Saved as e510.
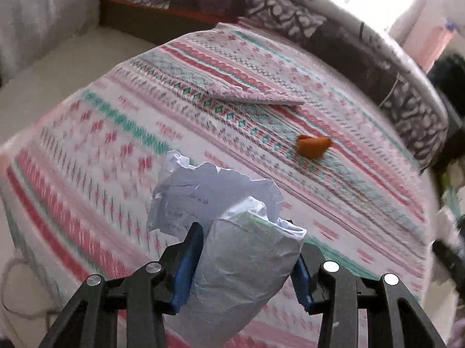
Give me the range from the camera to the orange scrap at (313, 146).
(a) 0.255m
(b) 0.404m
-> a
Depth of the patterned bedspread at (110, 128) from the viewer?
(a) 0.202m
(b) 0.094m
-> a
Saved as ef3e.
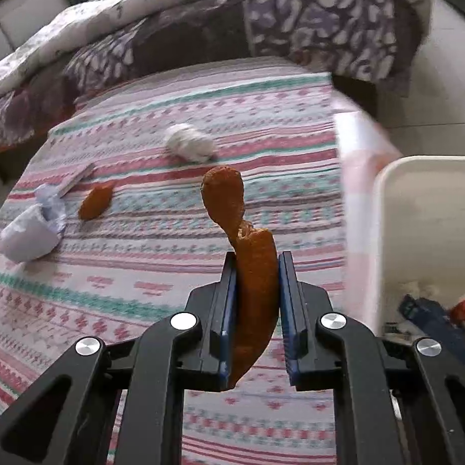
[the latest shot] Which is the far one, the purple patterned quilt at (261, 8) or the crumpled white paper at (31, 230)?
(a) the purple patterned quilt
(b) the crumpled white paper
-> a
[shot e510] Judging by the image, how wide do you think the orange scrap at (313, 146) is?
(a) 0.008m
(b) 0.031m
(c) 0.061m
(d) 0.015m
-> b
